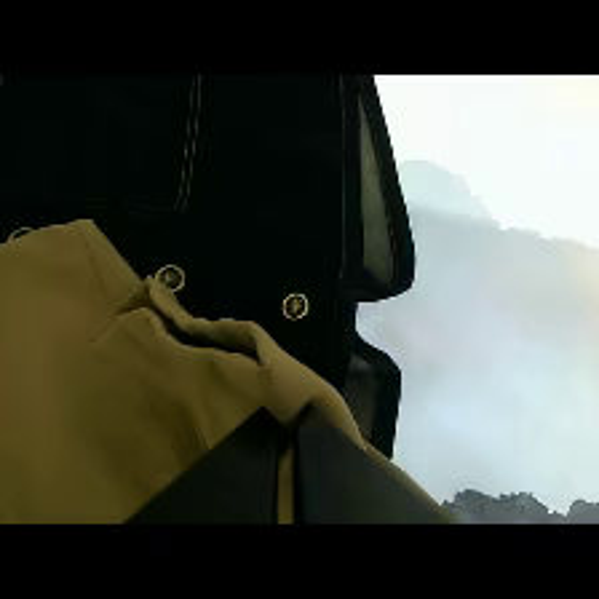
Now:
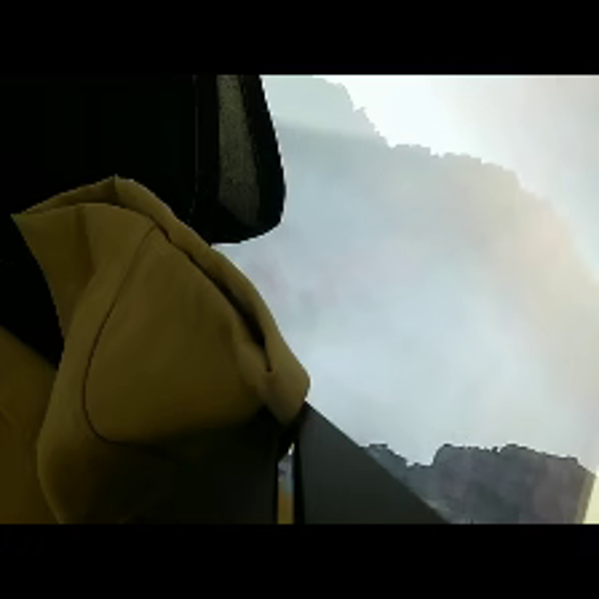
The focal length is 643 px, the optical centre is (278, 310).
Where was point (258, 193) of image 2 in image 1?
[393, 262]
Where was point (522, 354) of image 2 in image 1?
out of view
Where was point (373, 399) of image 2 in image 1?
[486, 454]
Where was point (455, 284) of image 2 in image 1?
[566, 355]
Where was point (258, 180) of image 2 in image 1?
[393, 251]
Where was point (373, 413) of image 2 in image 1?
[485, 466]
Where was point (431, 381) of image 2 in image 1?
[541, 442]
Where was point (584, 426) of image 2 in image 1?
out of view
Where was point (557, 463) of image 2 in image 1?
out of view
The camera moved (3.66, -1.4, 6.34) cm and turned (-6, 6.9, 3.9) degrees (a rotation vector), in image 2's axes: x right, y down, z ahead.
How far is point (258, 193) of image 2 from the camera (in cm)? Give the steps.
Same point in image 1: (393, 262)
Lens distortion: small
Corrected for the turn = (393, 262) rotated by (6, -6.9, -3.9) degrees = (310, 189)
Shift in x = 310 − 258 = 52 px
Pixels from centre = 310 − 278 = 32 px
Depth = (focal length × move right − pixels from centre × move ahead) ÷ shift = (643 × 3.66 − 32 × 6.34) ÷ 52 = (2353.38 − 202.88) ÷ 52 = 2150.5 ÷ 52 = 41.4 cm
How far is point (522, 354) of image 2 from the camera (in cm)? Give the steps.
Same point in image 1: out of view, so can't triangulate
Depth by eye ≈ 50.2 cm
